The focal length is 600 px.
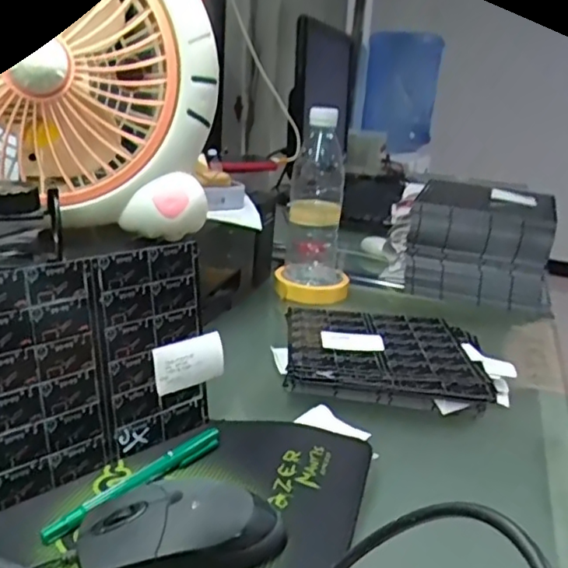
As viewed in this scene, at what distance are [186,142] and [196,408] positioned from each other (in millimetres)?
205

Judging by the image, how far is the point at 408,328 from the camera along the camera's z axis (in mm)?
609

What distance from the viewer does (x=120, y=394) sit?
0.409m

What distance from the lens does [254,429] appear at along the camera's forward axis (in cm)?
45.1

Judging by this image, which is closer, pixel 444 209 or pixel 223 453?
pixel 223 453

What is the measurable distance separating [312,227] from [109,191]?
1.047 feet

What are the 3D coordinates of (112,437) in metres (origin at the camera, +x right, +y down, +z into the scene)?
(-0.116, 0.104, 0.410)

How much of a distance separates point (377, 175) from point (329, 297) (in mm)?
971

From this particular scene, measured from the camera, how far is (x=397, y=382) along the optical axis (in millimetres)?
506

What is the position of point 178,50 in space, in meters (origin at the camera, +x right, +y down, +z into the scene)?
(-0.077, -0.170, 0.440)

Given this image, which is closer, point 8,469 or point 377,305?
point 8,469

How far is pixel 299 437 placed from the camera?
1.422 ft

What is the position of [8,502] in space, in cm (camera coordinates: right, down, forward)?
(-16.5, 13.1, 36.3)

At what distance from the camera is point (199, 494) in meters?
0.338

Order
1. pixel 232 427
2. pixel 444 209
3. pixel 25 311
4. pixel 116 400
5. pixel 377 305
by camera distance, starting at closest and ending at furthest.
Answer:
1. pixel 25 311
2. pixel 116 400
3. pixel 232 427
4. pixel 444 209
5. pixel 377 305

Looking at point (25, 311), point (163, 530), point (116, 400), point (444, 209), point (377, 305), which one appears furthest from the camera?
point (377, 305)

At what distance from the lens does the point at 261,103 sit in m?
1.645

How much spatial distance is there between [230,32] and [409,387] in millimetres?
1332

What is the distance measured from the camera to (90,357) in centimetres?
38.9

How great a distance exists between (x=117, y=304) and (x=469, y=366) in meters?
0.315

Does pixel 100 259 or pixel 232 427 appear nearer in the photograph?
pixel 100 259

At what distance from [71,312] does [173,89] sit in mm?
184

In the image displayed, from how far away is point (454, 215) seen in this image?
28.55 inches
